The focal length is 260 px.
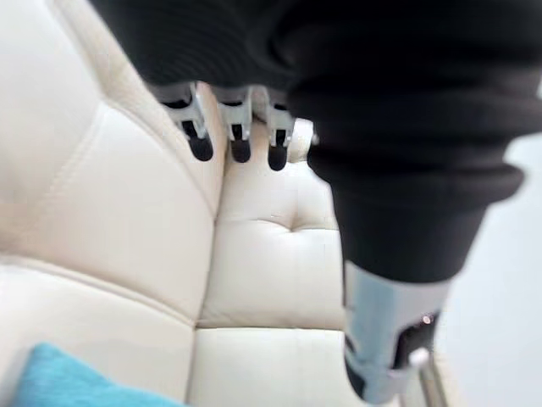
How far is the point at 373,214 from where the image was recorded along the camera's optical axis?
5.8 cm

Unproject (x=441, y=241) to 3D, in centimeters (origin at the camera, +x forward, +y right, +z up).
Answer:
(5.7, 3.6, -0.7)

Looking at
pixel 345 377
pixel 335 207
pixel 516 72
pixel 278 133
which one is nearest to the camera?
pixel 516 72

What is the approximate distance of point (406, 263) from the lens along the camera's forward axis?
0.060 m

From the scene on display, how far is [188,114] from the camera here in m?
0.130

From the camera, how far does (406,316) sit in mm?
68

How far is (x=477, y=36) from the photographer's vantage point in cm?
4.1

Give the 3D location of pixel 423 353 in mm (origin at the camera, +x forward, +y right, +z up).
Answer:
(77, 44, -43)

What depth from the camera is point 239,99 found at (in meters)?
0.169

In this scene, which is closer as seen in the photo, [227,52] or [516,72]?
[516,72]

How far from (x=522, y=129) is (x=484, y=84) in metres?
0.014

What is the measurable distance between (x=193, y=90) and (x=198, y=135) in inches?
1.89

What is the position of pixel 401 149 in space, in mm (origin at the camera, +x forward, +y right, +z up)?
(51, 25, 12)

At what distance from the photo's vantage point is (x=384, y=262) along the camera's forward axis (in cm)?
6.3

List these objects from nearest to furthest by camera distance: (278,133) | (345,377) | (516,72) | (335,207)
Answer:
1. (516,72)
2. (335,207)
3. (278,133)
4. (345,377)

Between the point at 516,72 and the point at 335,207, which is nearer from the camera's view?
the point at 516,72

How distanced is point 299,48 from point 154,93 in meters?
0.070

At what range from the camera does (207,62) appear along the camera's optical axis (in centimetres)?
7.1

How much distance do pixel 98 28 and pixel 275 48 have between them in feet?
0.833

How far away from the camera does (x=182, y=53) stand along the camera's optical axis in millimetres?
70

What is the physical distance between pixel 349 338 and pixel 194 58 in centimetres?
9.6

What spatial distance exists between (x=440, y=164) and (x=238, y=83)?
60 mm

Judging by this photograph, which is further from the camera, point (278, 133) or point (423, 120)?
point (278, 133)
